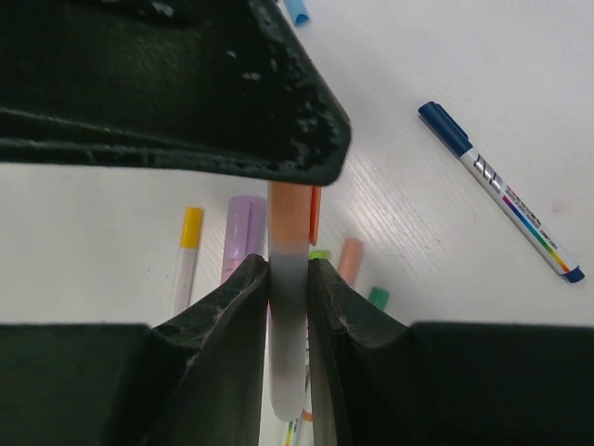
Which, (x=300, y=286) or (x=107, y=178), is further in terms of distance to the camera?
(x=107, y=178)

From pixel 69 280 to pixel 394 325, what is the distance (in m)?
0.307

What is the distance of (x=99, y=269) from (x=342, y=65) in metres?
0.247

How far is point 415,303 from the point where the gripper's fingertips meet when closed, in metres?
0.124

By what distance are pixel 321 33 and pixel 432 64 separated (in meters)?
0.083

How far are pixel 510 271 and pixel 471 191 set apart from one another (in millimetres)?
56

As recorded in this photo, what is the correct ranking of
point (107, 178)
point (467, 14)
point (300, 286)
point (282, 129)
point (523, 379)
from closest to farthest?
point (523, 379)
point (282, 129)
point (300, 286)
point (467, 14)
point (107, 178)

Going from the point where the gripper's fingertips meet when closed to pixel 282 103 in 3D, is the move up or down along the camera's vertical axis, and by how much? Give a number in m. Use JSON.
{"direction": "up", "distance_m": 0.038}

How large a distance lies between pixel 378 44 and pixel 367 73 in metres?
0.023

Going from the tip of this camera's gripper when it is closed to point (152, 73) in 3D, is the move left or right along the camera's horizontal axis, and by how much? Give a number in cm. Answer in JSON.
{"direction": "left", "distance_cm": 2.0}

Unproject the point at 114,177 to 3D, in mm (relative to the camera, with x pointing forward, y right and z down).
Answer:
(298, -148, -35)

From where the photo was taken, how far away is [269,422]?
0.232ft

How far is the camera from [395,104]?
25.2 cm

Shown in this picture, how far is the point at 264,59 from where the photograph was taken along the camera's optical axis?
0.191 feet

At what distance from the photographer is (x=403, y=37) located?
0.839 feet

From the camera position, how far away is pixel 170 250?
280mm

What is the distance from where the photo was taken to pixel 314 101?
0.062 m

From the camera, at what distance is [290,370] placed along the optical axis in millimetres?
138

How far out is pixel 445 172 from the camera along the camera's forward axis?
24.1 cm

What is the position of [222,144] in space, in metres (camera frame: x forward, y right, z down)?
(0.063, -0.013, -0.013)

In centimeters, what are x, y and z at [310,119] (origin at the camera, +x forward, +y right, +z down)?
(6.4, 0.3, -1.8)

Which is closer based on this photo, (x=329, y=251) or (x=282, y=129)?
(x=282, y=129)

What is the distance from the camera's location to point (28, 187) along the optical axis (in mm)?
317

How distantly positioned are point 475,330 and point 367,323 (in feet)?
0.151

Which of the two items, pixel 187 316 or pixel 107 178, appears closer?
pixel 187 316

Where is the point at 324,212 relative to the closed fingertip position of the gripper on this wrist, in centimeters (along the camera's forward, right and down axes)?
(10.7, 2.3, -2.4)

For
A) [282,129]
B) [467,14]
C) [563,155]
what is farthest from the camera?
[467,14]
